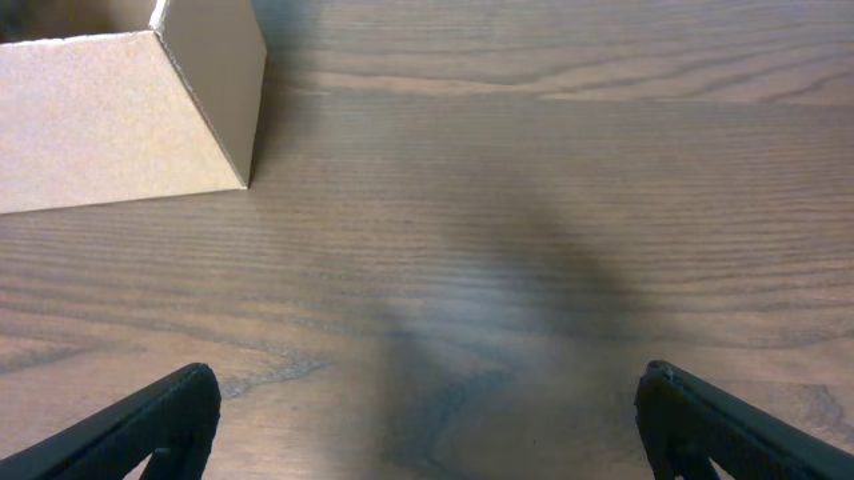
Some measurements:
Tool tip moves 8.2 cm along its heading. Still short of the box @ (131, 94) afterwards?

Yes.

quick check: the box @ (131, 94) left or right of the tool tip

I'm going with left.

